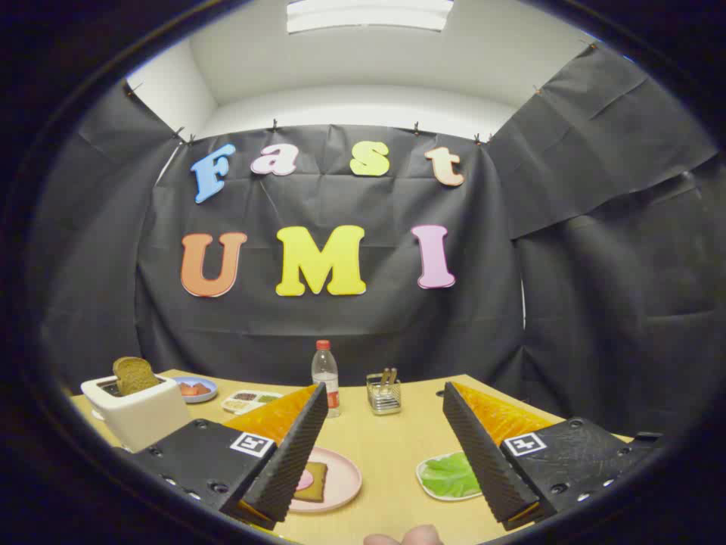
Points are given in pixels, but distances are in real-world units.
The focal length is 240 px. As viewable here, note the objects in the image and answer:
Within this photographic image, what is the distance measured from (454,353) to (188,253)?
1.278 metres

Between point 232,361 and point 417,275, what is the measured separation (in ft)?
2.879

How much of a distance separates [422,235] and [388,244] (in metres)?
0.161

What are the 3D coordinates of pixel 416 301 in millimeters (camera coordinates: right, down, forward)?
(217, 137, 978)

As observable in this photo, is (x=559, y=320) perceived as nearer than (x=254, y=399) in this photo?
No

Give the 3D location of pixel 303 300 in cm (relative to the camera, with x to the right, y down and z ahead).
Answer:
(-23.2, 12.4, 92.0)

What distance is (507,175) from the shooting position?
39.93 inches

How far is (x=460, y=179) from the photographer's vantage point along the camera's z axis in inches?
43.51

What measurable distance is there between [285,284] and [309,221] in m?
0.314

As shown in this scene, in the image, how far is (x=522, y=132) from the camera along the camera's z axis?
2.687ft

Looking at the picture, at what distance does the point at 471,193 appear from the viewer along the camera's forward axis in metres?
1.077

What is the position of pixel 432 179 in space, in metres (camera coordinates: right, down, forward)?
(0.334, -0.537, 1.095)

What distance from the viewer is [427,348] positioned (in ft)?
3.124

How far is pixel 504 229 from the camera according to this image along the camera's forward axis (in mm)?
1025

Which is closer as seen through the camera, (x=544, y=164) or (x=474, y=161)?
(x=544, y=164)

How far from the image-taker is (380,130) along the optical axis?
1.126 m

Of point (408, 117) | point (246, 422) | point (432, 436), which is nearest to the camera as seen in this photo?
point (246, 422)

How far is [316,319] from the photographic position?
91.3 centimetres

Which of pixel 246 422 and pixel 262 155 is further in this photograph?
pixel 262 155

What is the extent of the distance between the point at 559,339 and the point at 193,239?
1621 millimetres

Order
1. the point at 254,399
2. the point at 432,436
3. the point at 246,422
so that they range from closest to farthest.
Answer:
the point at 246,422
the point at 432,436
the point at 254,399

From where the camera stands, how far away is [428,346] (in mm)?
955

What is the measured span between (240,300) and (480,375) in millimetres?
1101
